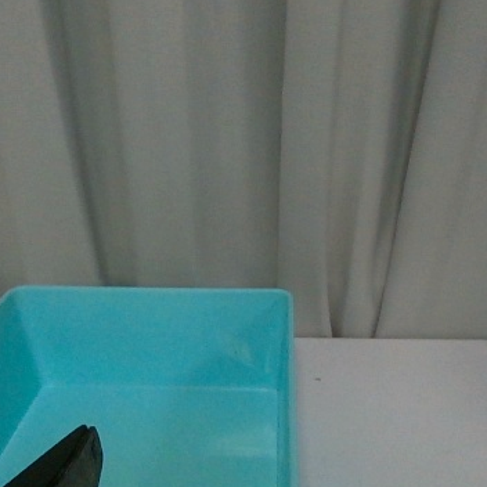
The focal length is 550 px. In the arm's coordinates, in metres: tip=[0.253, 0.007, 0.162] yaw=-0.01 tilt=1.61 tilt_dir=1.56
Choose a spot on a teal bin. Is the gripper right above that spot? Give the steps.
Teal bin: at (180, 374)
Spot straight below the gripper: below the picture
Offset right in the picture ≈ -0.077 m
Offset up in the picture ≈ 0.336 m
Picture right, in the arm's axes = (cos(yaw), sin(yaw)) = (cos(-0.01), sin(-0.01)) = (1.000, -0.010)
Picture up, in the arm's axes = (-sin(yaw), cos(yaw)) = (0.010, 1.000)
Move = offset right × picture right + offset up × picture up = -0.077 × (1.000, -0.010) + 0.336 × (0.010, 1.000) = (-0.074, 0.337) m
New position = tip + move = (0.253, 0.007) + (-0.074, 0.337) = (0.179, 0.344) m
Length of the move = √((-0.074)² + 0.337²) = 0.345 m
Lined up (within 0.02 m)? 0.345 ≥ 0.02, so no
